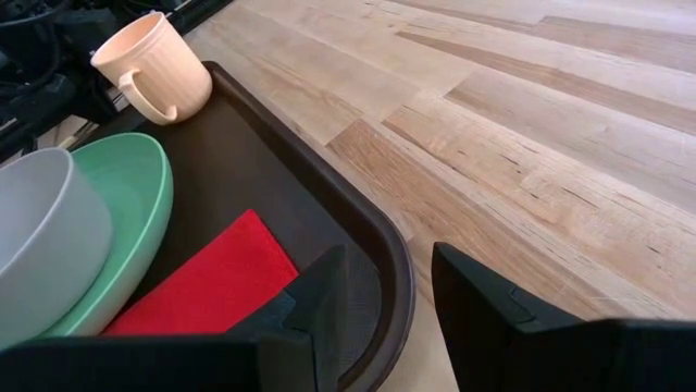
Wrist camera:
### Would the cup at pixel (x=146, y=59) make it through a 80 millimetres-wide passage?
no

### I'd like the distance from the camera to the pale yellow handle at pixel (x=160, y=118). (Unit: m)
It's roughly 0.359 metres from the lens.

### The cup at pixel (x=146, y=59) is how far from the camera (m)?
That's 0.334 metres.

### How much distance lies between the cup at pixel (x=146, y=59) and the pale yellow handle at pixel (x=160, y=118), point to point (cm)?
Somewhere around 5.7 centimetres.

